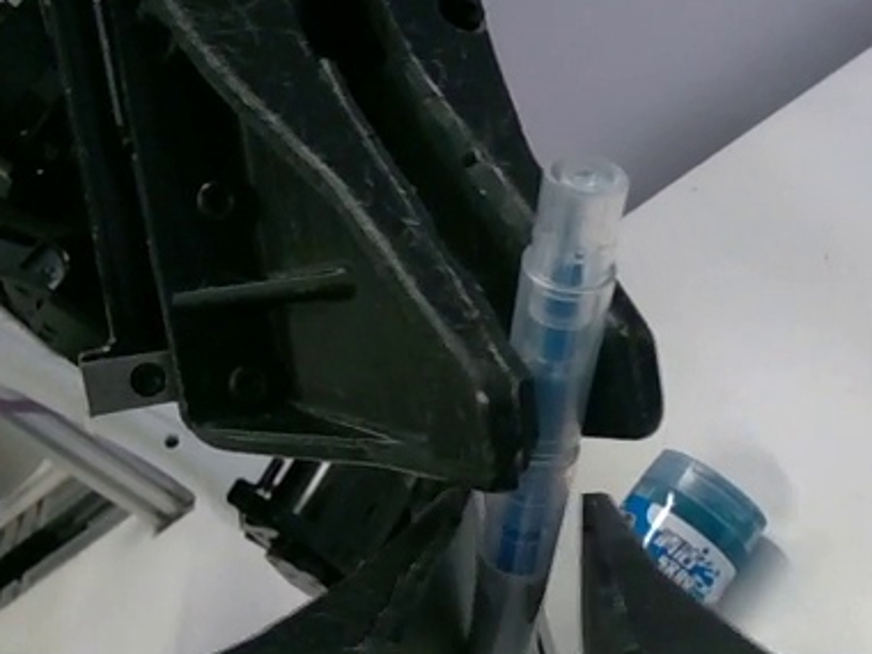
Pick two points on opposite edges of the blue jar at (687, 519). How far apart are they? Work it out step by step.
Physical size ≈ 6.1 cm
Opposite edges: (640, 482), (742, 564)
Size in the image = √((742 − 640)² + (564 − 482)²) = 131 px
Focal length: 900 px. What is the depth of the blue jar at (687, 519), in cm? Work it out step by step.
Distance from the camera = focal length × physical size ÷ size in the image = 900 × 6.1 ÷ 131 = 41.9 cm
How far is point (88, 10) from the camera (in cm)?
14.6
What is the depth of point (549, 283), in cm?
9.6
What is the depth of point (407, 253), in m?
0.105
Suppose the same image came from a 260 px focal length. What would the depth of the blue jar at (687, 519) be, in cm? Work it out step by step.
Distance from the camera = focal length × physical size ÷ size in the image = 260 × 6.1 ÷ 131 = 12.1 cm
